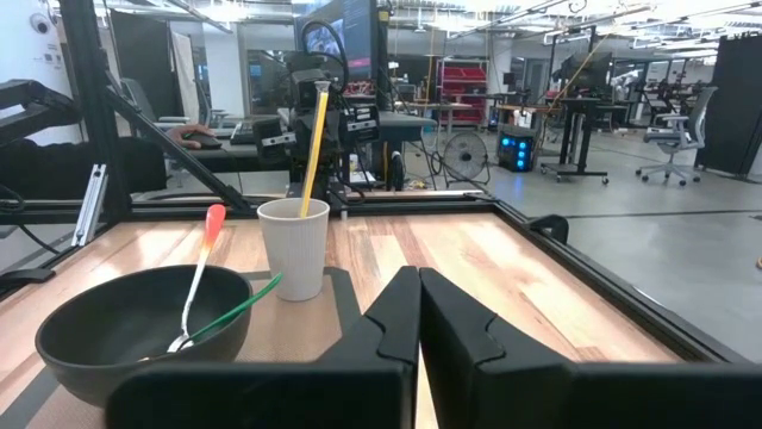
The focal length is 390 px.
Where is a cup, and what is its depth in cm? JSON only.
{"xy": [294, 234], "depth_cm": 41.8}
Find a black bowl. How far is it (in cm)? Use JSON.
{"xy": [114, 327], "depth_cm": 32.9}
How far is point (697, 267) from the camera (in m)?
2.414
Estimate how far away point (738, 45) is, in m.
4.118
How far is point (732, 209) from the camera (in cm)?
353.2
